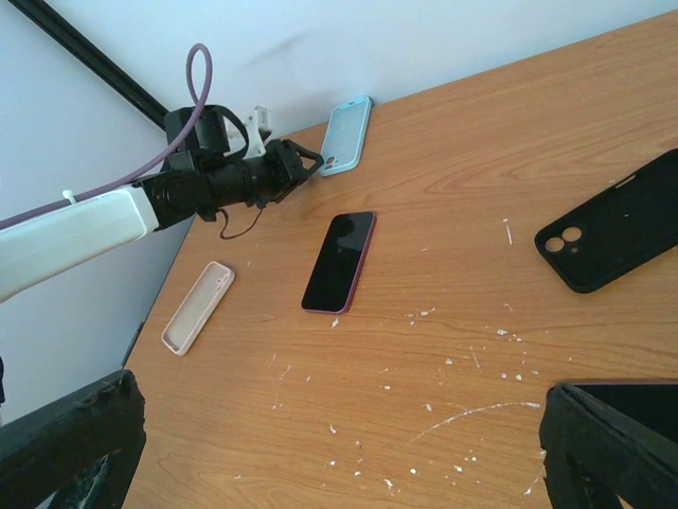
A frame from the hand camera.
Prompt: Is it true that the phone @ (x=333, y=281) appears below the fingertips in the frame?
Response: No.

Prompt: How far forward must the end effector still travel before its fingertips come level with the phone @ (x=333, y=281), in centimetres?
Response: Roughly 37.7 centimetres ahead of the tips.

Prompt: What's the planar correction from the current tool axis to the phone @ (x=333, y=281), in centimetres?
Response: Shift 1.4 centimetres left and 20.2 centimetres down.

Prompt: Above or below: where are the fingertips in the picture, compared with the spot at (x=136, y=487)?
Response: The fingertips appear above the spot at (x=136, y=487) in the picture.

